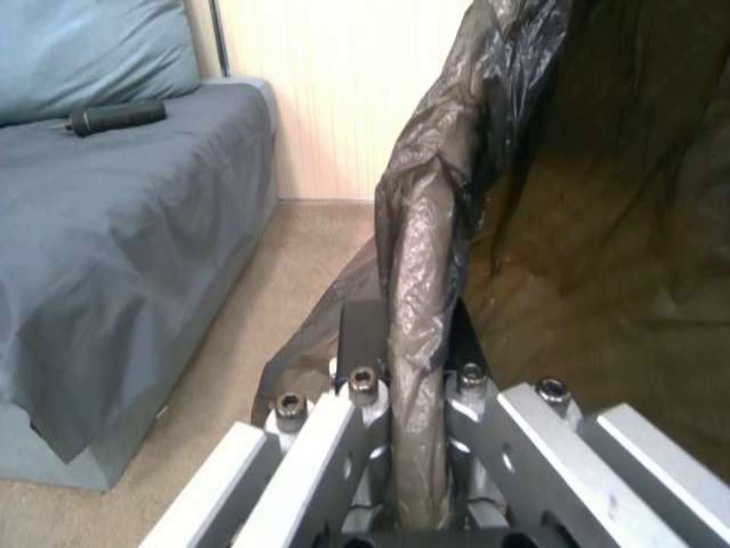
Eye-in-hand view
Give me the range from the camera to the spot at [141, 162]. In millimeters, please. Roughly 612 mm.
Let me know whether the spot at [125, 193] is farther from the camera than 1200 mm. No.
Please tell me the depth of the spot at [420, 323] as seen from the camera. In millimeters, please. Roughly 99 mm.
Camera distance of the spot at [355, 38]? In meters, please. Roughly 0.966 m.
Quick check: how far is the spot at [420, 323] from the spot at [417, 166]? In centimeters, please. Roughly 3.5 cm.
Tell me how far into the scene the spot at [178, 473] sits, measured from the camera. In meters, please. Roughly 0.571 m.
